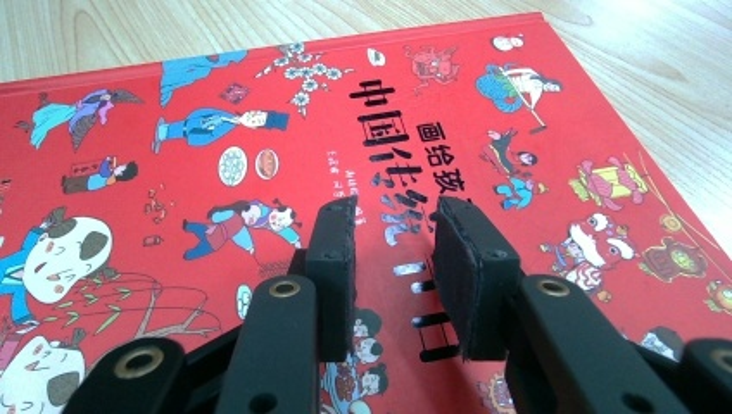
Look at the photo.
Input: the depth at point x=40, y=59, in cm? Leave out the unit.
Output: 18.2
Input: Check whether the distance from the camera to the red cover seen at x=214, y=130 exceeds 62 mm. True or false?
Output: True
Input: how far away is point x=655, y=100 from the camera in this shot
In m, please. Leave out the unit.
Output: 0.161
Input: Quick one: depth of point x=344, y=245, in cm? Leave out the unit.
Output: 7.4
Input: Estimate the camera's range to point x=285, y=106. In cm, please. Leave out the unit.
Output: 14.7
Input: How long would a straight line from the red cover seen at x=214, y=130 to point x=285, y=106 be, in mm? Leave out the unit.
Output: 28
